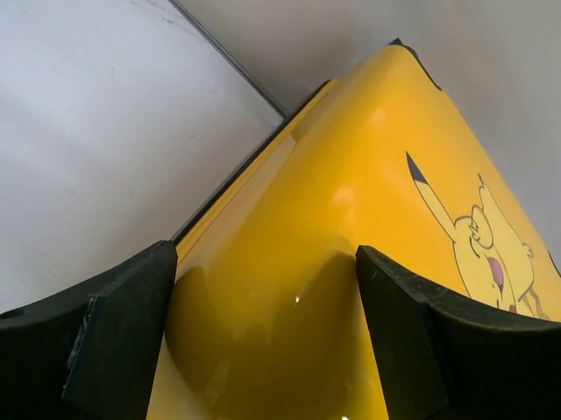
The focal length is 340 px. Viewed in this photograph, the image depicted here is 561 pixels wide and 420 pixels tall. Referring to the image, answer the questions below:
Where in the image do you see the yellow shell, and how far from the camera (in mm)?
(351, 201), 158 mm

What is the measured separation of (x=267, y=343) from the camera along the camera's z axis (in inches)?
4.56

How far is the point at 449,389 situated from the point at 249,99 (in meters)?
0.465

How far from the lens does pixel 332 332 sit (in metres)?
0.129

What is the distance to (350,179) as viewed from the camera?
0.163 metres

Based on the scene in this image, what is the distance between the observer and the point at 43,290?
237 mm

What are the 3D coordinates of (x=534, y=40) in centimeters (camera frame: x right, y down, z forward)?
(30.3, -21.0, 40.9)

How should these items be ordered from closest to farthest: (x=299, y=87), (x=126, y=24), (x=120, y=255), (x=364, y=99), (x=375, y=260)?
(x=375, y=260), (x=364, y=99), (x=120, y=255), (x=126, y=24), (x=299, y=87)

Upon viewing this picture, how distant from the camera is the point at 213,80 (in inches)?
17.33

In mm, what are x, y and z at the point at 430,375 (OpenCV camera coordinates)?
(32, 35, 75)

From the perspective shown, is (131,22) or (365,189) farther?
(131,22)

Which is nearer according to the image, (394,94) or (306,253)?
(306,253)

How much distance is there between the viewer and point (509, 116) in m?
0.487

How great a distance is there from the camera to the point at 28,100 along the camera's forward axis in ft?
0.895

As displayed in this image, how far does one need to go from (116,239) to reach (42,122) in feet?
0.362

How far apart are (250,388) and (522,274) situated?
0.280 meters

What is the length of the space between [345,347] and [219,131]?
0.337 metres

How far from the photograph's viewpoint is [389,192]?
18.3 cm
